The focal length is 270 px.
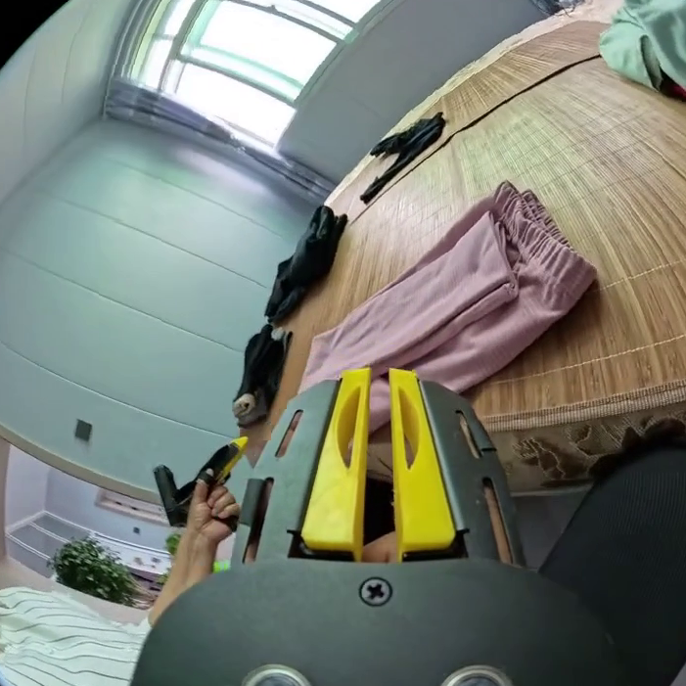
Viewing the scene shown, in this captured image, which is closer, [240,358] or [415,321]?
[415,321]

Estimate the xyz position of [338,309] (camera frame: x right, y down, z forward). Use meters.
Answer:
(-0.013, -0.082, 0.673)

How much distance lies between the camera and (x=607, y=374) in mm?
142

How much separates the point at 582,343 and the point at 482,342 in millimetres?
93

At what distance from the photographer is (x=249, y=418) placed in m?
0.892

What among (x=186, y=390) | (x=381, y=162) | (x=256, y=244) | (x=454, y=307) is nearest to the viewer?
(x=454, y=307)

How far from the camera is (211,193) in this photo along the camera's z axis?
6.832ft

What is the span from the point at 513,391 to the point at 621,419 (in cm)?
9.9

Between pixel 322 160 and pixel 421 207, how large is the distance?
2.121 metres

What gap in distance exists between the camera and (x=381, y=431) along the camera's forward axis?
13.24 inches

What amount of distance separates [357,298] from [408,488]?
0.554 metres

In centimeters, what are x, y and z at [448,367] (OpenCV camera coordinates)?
(10.9, 2.3, 26.5)

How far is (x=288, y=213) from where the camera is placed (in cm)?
241.5

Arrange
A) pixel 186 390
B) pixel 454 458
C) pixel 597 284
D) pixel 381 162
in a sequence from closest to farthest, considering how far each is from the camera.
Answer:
pixel 454 458 → pixel 597 284 → pixel 381 162 → pixel 186 390

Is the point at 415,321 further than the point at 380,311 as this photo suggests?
No

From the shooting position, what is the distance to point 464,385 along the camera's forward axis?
9.67 inches

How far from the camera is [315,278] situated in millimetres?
970

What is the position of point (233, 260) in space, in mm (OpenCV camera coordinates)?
(-840, -637, 1986)

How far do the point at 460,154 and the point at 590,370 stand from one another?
57.2 cm

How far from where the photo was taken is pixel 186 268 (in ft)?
5.814

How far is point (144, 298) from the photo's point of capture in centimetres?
154.6

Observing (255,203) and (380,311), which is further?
(255,203)

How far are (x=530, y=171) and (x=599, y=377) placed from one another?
33.4cm
